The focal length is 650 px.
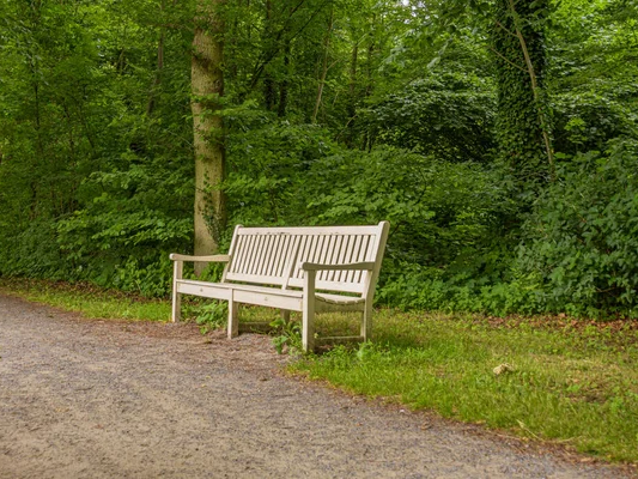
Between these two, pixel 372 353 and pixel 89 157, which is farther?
pixel 89 157

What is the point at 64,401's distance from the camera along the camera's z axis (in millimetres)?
4241

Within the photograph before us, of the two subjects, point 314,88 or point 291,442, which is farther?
point 314,88

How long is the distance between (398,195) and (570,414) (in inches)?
238

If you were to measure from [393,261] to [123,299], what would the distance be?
4.54m

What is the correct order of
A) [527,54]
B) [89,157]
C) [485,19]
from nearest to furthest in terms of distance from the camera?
[485,19], [527,54], [89,157]

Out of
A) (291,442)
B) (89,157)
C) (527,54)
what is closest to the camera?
(291,442)

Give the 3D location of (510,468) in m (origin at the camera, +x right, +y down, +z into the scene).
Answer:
(0.91, 1.08, 3.06)

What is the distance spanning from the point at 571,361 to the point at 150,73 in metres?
10.2

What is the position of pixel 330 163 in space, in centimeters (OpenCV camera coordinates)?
(20, -124, 1057)

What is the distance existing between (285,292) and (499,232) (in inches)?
230

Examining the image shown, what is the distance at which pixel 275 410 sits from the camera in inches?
162

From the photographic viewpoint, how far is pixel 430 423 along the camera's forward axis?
380 cm

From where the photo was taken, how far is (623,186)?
805 cm

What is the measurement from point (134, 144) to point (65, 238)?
2.42 metres

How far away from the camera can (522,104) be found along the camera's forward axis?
37.1 ft

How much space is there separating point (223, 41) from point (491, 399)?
826 centimetres

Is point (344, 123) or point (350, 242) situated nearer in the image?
point (350, 242)

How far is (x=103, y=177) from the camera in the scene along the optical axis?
11.5m

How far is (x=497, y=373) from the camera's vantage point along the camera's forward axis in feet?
15.9

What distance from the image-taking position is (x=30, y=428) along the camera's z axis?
3.64 meters

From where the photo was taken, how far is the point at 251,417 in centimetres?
395

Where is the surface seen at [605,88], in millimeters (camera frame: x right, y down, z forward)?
(6987, -3698, 15759)
